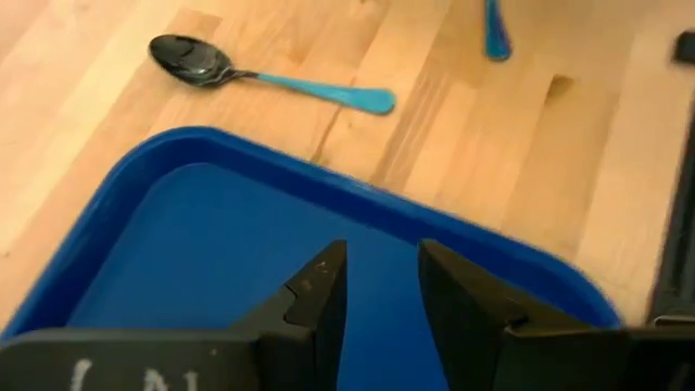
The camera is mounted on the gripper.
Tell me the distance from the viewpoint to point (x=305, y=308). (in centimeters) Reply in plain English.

The camera is separated from point (x=305, y=308) by 6.4cm.

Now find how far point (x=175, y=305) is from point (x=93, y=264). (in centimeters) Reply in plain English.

The direct distance between point (x=93, y=264) and point (x=175, y=305) works out to 7.2cm.

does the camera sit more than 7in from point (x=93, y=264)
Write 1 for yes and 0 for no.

1

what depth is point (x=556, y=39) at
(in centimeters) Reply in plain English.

Looking through the camera, point (x=556, y=39) is about 27.1cm away.

